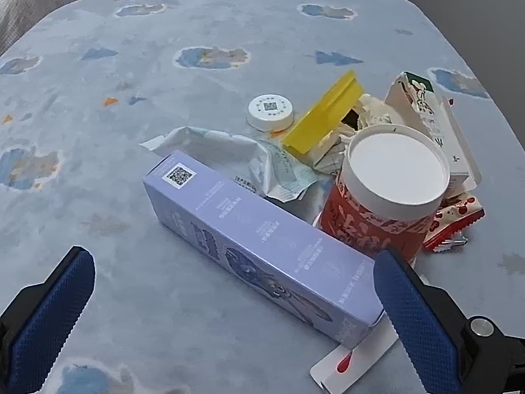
Prompt: Where in the image do you see the white-green carton, and how far from the camera (in cm)?
Response: (430, 111), 21.3 centimeters

Prompt: Can the camera see the white round cap right now? Reply YES or NO.
Response: YES.

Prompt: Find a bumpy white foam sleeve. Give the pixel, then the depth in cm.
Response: Not in frame.

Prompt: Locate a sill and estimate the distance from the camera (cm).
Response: Not in this picture.

